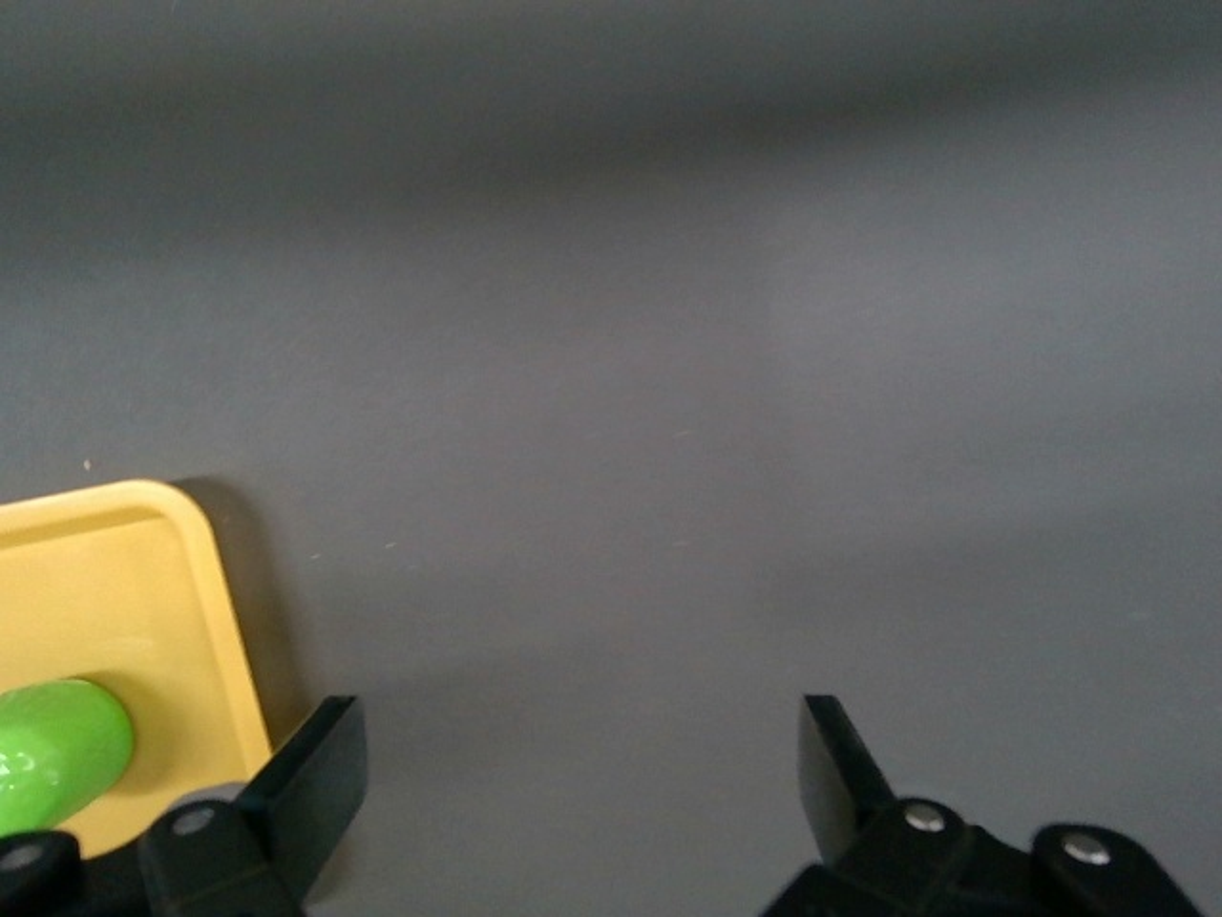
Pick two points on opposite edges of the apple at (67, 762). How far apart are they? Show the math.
Physical span ≈ 7.4 cm
Endpoints: (67, 679), (67, 818)
Span in the image = 818 - 679 = 139 px
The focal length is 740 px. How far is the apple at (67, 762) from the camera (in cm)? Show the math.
Depth = focal length · physical span / span in the image = 740 · 7.4 / 139 = 39.4 cm
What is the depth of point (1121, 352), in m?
0.44
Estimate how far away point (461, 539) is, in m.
0.42
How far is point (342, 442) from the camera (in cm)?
41.3
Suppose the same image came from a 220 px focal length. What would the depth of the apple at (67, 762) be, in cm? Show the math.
Depth = focal length · physical span / span in the image = 220 · 7.4 / 139 = 11.7 cm
